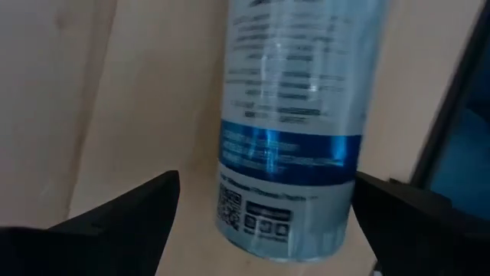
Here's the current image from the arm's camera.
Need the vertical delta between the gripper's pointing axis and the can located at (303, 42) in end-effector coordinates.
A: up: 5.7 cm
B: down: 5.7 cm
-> A
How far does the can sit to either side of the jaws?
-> right: 0.7 cm
